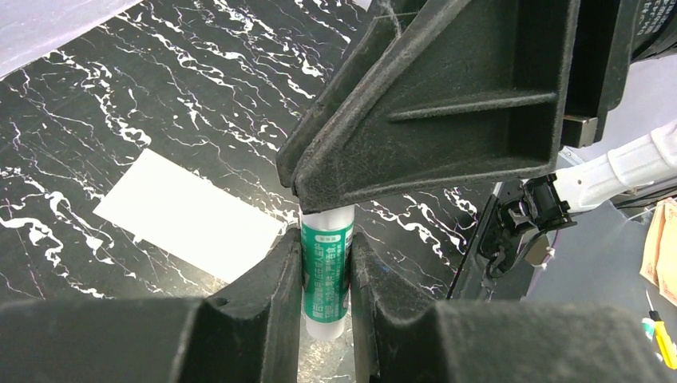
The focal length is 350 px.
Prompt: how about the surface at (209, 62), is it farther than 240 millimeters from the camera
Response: Yep.

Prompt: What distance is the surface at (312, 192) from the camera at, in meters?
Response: 0.101 meters.

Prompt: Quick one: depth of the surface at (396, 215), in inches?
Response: 22.7 inches.

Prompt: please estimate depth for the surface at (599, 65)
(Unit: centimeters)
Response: 10.5 centimeters.

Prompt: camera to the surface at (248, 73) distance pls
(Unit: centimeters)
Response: 59.3 centimeters.

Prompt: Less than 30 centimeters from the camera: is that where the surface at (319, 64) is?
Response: Nope.

